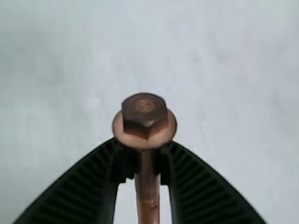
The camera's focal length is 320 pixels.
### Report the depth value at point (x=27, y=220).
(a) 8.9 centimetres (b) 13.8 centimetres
a

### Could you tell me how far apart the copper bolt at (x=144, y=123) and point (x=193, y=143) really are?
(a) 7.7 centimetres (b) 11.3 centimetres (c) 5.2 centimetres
b

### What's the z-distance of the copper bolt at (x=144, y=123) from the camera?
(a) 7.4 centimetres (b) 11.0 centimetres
b

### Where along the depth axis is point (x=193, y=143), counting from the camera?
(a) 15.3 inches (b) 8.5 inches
b

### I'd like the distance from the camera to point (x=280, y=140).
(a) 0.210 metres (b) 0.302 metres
a

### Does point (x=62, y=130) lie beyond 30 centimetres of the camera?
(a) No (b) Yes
a

